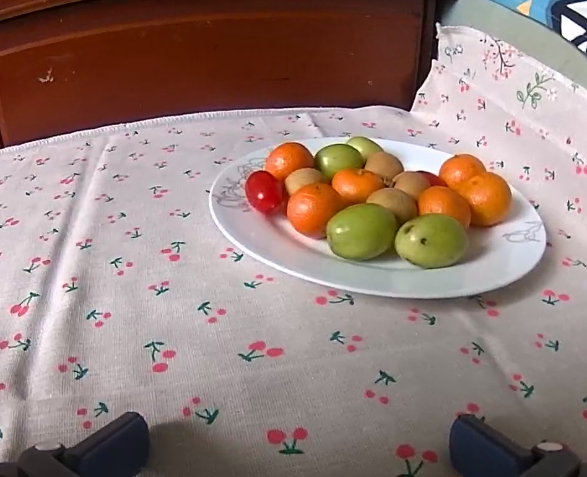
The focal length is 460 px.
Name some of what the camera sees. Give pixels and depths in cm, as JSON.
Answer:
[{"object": "red cherry tomato", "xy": [265, 192], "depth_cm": 25.5}, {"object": "cherry-print tablecloth", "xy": [243, 353], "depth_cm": 18.0}, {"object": "white oval plate", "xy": [503, 272], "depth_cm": 21.0}, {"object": "wooden cabinet", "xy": [200, 56], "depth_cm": 40.2}]

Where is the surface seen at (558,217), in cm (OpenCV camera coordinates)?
(18.9, -2.2, 29.4)

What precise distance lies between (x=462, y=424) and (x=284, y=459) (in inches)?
2.30

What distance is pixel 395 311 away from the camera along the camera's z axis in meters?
0.203

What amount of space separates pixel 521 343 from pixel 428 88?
12.83 inches

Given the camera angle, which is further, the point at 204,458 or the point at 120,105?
the point at 120,105

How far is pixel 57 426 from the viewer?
14.3 centimetres

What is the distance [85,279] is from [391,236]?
0.157m

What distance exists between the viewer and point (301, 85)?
1.442 ft

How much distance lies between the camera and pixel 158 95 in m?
0.413

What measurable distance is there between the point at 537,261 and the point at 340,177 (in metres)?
0.121

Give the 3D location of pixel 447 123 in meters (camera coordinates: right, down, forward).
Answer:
(0.148, -0.116, 0.426)

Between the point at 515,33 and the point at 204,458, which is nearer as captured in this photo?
the point at 204,458

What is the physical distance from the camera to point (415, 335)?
0.618 ft

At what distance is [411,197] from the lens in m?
0.258

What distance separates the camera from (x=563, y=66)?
280 millimetres

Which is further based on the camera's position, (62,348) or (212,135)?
(212,135)

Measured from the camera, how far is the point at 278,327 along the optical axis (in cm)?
19.3
